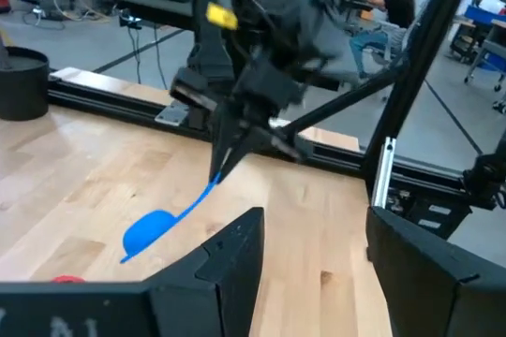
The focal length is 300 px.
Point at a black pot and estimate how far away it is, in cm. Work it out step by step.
Position in the image: (15, 85)
Opposite edges: (16, 47), (16, 120)
Size in the image = 120 − 47 = 73 px
Physical size ≈ 13.3 cm
Distance from the camera = focal length × physical size / size in the image = 300 × 13.3 / 73 = 54.7 cm
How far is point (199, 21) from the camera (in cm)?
51.3
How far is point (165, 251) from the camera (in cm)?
39.3
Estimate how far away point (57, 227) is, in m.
0.386
